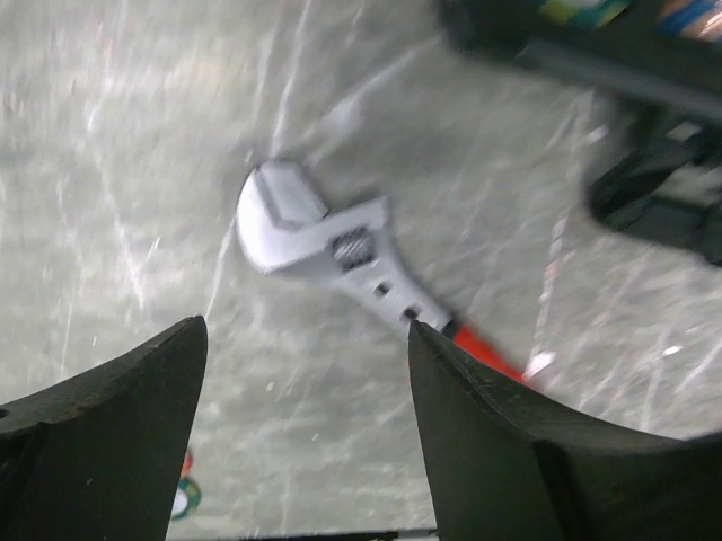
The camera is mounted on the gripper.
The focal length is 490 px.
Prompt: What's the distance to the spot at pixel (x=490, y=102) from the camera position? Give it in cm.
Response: About 22.6 centimetres.

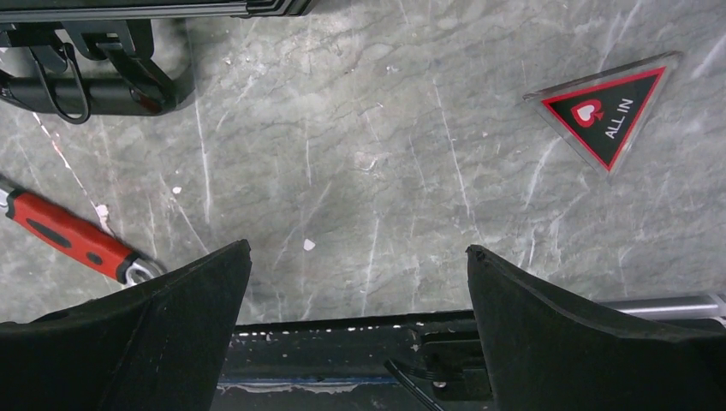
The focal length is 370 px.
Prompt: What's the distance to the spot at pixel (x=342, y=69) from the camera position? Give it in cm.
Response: About 21.3 centimetres.

